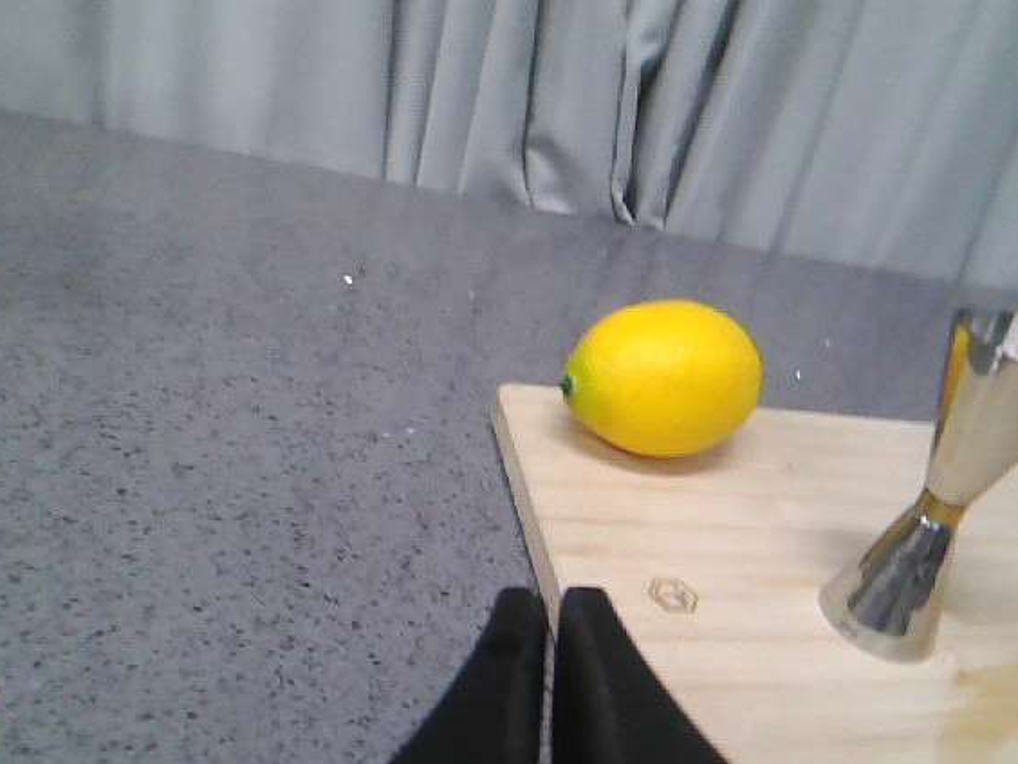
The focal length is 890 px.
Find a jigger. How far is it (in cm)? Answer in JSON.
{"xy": [1017, 374], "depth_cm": 25.2}
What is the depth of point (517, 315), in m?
0.52
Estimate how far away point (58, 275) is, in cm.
43.6
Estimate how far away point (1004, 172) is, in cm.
79.5
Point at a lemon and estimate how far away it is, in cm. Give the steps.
Position in the image: (665, 378)
Edges: (564, 378), (762, 378)
Apparent size = 762 − 564 = 198 px
True size ≈ 8.2 cm
Distance from the camera = focal length × true size ÷ apparent size = 890 × 8.2 ÷ 198 = 36.9 cm
